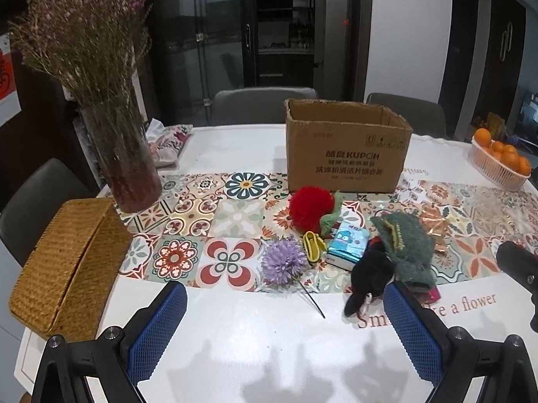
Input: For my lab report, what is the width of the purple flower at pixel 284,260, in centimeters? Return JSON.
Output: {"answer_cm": 6.2}
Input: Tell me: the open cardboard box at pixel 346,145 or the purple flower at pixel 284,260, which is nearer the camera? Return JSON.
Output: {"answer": "purple flower"}
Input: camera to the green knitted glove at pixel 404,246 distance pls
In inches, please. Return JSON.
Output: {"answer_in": 10.9}
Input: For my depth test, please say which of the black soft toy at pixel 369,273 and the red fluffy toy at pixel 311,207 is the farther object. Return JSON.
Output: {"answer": "red fluffy toy"}
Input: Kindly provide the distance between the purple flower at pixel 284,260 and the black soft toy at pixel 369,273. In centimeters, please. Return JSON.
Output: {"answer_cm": 10.8}
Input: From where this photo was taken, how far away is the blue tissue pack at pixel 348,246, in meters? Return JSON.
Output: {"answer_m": 0.340}
